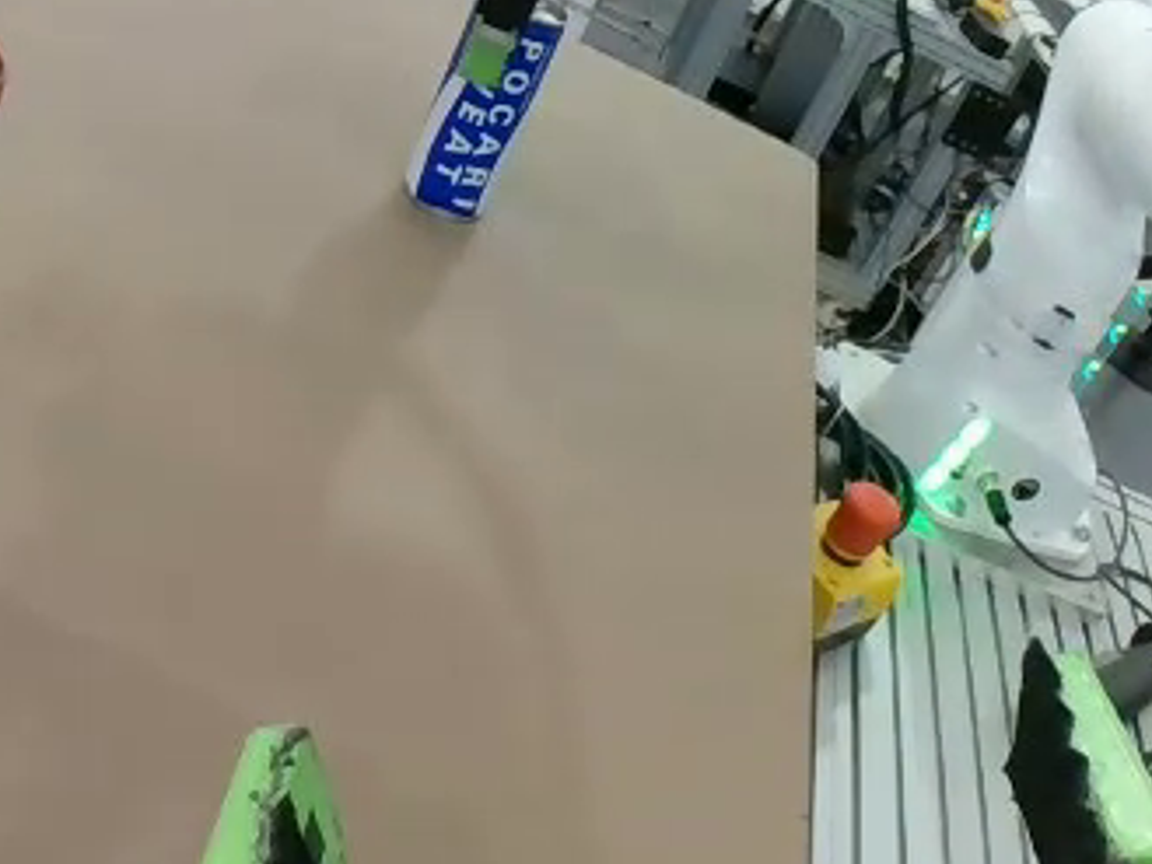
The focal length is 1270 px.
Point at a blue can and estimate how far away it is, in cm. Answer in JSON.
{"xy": [491, 78], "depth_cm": 67.9}
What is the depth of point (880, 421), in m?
0.98
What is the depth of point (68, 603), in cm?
41.2
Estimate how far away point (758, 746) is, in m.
0.50
